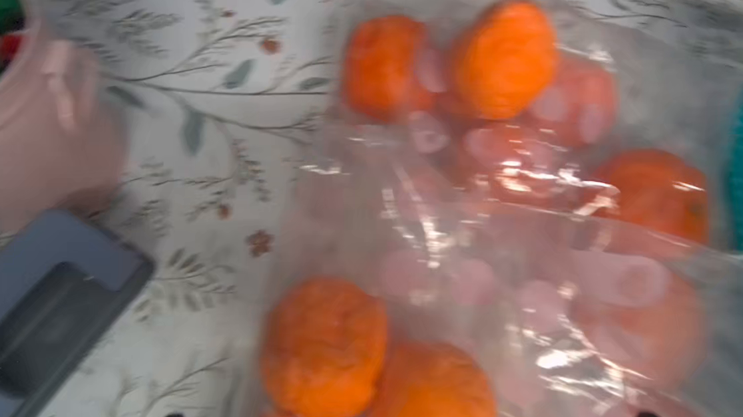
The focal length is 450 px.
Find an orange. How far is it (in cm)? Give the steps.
Position in the image: (321, 358)
Edges: (264, 335), (383, 361)
Size in the image = sqrt((383 - 264)^2 + (361 - 335)^2) = 122 px
Physical size ≈ 6.0 cm
Distance from the camera = focal length * physical size / size in the image = 450 * 6.0 / 122 = 22.1 cm
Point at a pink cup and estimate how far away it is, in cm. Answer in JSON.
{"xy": [24, 153], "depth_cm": 21.3}
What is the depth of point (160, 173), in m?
0.298
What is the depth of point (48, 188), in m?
0.240
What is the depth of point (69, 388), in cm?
24.6
